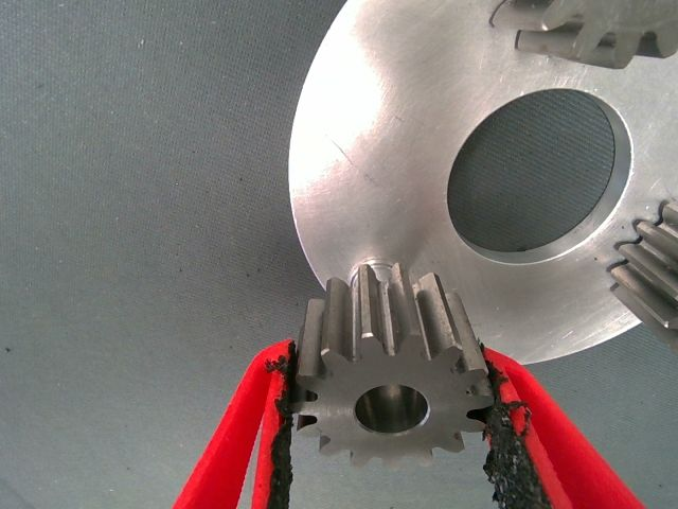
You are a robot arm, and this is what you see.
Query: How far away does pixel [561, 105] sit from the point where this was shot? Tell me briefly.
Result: About 111 mm.
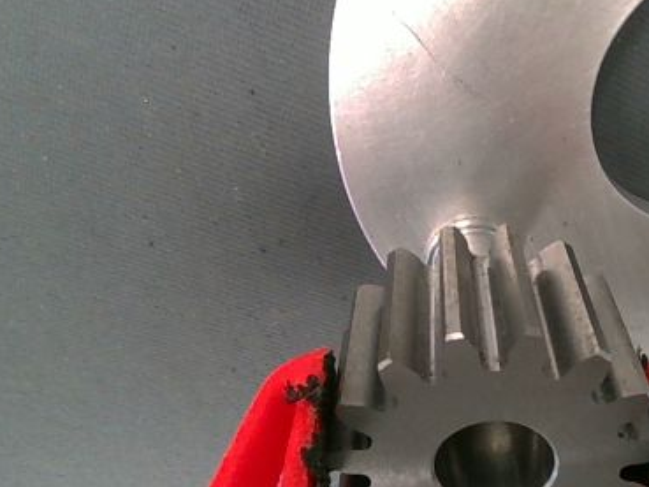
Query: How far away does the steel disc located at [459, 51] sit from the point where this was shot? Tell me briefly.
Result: About 109 mm.
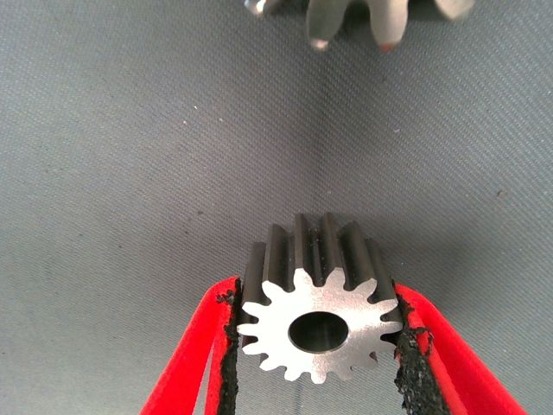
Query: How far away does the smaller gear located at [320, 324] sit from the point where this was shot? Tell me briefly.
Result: About 91 mm.
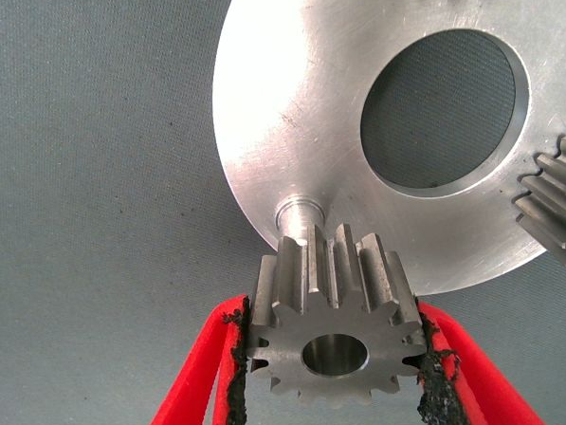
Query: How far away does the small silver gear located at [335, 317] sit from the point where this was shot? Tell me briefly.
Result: About 77 mm.
